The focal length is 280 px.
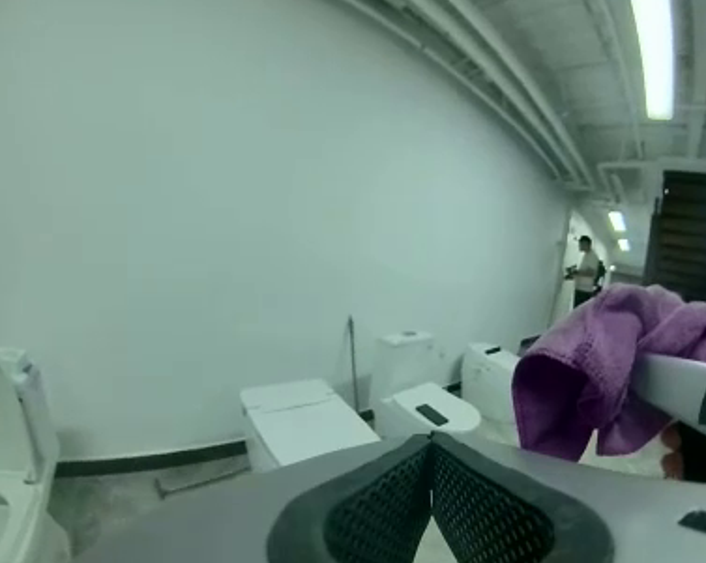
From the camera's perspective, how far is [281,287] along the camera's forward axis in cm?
148.9

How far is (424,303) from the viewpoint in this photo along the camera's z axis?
2051mm

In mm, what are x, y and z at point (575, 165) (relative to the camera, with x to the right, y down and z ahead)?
(2446, -1382, 2462)

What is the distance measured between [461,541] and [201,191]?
1.436m

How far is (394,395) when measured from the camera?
147.6 centimetres

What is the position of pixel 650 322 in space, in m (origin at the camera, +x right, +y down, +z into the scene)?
(0.162, 0.022, 0.102)

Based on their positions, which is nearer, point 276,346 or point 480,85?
point 276,346

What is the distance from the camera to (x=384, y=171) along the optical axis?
1.682 metres

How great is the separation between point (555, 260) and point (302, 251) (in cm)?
367.4

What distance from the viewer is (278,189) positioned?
139.4 cm

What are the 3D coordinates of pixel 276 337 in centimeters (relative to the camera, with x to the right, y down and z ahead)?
(-41.2, 29.4, 151.3)

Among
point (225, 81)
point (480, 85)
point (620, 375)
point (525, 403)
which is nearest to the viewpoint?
point (620, 375)

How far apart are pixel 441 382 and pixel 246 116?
237.3 centimetres

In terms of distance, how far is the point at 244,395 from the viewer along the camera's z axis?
1.179 meters

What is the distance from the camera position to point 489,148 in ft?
7.130

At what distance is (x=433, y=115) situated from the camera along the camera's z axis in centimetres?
178.8

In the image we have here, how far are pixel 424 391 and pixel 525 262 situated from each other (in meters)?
2.226

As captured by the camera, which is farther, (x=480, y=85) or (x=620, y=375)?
(x=480, y=85)

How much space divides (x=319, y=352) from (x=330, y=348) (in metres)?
0.074

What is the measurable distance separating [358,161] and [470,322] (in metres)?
1.732

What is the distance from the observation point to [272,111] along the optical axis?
4.252 feet

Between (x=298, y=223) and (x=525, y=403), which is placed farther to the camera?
(x=298, y=223)

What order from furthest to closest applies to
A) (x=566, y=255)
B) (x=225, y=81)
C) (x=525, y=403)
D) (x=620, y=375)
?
1. (x=566, y=255)
2. (x=225, y=81)
3. (x=525, y=403)
4. (x=620, y=375)
